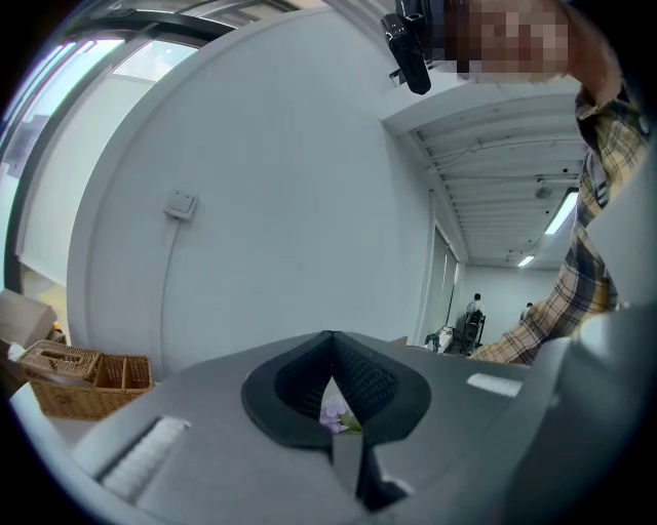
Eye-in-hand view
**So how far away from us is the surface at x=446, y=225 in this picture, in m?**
2.266 meters.

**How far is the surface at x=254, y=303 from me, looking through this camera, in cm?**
49.8 centimeters.

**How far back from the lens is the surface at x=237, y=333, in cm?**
45.8 centimeters.

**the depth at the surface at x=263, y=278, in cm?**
52.0 centimeters.

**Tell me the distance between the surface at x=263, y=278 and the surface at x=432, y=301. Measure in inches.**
108.6 inches.

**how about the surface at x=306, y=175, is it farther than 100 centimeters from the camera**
No.

